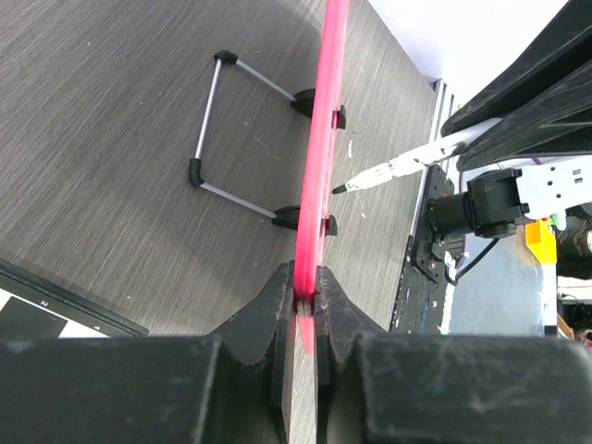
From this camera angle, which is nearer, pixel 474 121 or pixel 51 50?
pixel 474 121

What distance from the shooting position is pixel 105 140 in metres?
0.319

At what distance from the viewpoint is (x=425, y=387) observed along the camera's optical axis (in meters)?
0.031

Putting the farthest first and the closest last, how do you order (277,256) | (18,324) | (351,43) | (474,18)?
(474,18), (351,43), (277,256), (18,324)

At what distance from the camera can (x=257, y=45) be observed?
1.481ft

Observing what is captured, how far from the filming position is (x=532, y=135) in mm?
169

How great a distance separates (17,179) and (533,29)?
0.752 metres

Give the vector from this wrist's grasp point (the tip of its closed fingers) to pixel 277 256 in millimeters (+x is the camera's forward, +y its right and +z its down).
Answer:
(261, -20, 17)

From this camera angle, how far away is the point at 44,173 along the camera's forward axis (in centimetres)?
28.6

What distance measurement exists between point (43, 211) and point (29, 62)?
111 millimetres

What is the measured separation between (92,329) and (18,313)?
0.140 ft

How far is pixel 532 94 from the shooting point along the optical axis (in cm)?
17.2

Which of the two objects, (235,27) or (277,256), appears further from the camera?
(235,27)

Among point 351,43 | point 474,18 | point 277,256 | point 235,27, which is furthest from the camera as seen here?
point 474,18

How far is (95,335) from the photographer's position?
0.874 feet

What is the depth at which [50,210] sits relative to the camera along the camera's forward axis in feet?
0.929

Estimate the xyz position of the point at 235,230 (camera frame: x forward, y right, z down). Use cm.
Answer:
(38.2, -5.7, 0.8)

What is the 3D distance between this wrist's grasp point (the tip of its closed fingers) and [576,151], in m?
0.145

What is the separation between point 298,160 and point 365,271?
0.162m

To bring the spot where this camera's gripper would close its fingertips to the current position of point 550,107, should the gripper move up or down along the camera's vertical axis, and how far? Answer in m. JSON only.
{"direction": "up", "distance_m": 0.064}

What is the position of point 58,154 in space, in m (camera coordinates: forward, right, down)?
(0.294, -0.172, -0.049)

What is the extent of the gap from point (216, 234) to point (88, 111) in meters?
0.143

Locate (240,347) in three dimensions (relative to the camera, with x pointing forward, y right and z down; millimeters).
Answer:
(74, -10, 23)

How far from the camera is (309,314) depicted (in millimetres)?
120

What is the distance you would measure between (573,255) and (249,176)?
3.578 m

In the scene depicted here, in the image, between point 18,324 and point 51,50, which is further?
point 51,50

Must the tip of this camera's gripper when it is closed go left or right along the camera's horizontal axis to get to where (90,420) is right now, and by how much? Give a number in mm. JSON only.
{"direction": "left", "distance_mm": 18}
